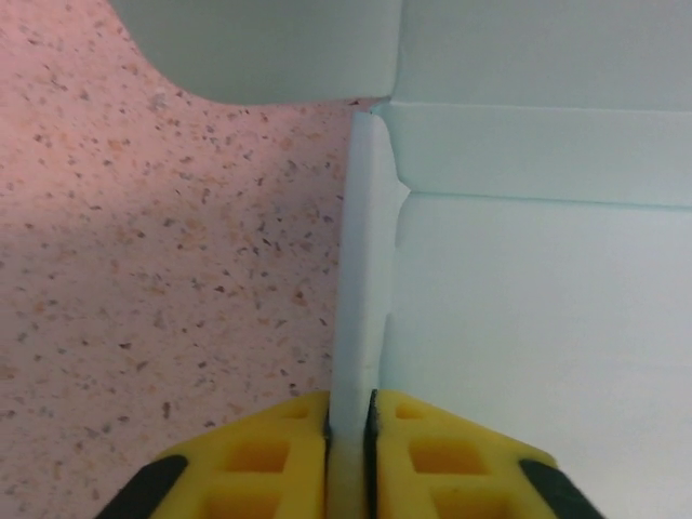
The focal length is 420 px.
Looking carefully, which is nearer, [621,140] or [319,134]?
[621,140]

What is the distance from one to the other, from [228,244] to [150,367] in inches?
1.59

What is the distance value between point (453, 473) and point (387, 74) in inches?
2.76

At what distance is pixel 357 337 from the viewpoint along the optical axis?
0.08 m

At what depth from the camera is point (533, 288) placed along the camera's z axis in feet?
0.37

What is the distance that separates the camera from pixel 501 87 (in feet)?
0.26

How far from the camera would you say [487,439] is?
68mm

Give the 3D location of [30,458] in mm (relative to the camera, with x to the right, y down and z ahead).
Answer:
(-86, 54, 113)

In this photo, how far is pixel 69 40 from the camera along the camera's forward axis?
0.14 m

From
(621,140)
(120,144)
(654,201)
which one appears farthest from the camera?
(120,144)

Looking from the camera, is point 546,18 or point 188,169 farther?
point 188,169

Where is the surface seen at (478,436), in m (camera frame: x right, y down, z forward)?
(0.022, 0.029, 0.069)

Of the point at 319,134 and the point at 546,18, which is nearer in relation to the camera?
the point at 546,18

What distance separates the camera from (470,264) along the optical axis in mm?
115

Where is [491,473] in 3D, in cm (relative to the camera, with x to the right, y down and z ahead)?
(2.1, 3.0, 5.9)

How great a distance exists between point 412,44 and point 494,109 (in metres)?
0.02

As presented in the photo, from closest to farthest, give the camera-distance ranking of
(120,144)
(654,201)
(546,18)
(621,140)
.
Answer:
1. (546,18)
2. (621,140)
3. (654,201)
4. (120,144)

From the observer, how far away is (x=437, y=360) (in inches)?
4.35

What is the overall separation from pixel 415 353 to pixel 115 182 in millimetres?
104

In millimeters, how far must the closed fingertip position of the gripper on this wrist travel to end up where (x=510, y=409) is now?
44

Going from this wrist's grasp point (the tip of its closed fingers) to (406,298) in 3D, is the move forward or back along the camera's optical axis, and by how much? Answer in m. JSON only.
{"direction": "forward", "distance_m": 0.021}

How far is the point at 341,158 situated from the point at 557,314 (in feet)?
0.25

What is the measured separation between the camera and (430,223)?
0.12 metres

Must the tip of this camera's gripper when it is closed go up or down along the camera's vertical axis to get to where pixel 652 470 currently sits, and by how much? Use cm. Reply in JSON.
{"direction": "down", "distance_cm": 1.8}

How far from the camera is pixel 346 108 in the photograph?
131 mm

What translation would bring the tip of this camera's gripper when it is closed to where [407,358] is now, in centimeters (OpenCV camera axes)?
(1.5, -0.8, 1.8)

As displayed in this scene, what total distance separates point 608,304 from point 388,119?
0.08 meters
